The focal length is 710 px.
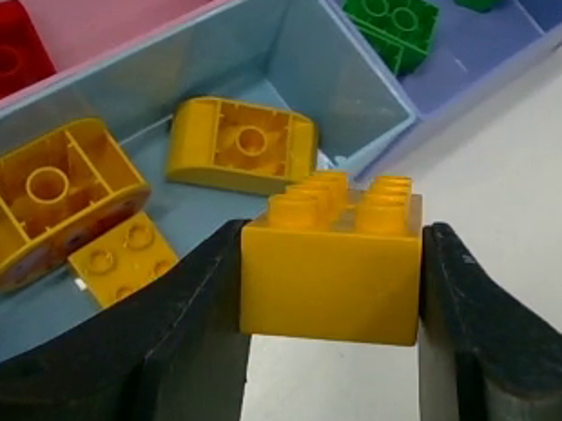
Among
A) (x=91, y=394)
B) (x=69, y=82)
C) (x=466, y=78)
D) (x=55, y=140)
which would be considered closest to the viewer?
(x=91, y=394)

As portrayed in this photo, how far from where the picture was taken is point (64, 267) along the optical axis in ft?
0.895

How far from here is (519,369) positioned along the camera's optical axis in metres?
0.075

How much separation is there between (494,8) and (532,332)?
13.02 inches

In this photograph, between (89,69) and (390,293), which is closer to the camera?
(390,293)

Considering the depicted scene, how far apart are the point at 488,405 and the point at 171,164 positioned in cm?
23.1

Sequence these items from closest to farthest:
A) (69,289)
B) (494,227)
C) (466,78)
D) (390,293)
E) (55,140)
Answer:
(390,293)
(55,140)
(69,289)
(494,227)
(466,78)

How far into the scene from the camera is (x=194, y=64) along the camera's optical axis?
0.275 meters

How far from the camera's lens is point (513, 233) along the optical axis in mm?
336

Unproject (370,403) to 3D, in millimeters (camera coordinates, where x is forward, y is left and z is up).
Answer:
(290, -37, -78)

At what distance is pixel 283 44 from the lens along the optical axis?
0.296m

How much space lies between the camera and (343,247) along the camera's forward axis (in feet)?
0.390

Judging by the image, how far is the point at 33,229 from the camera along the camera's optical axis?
0.790ft

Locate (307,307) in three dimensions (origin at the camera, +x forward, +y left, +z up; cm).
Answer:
(12.3, -0.5, -1.6)

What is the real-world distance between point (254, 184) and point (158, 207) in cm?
3.9

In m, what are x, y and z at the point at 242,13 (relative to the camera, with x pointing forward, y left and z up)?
(0.261, 0.014, 0.073)

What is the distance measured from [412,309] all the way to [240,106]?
0.595 feet

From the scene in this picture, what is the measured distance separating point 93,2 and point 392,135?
15.1cm

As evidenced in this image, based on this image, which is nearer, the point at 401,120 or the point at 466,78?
the point at 401,120

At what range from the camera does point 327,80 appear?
28.6 cm

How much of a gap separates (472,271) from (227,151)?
0.185m

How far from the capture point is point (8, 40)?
0.280 meters

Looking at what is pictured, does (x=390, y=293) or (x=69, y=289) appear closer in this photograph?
(x=390, y=293)
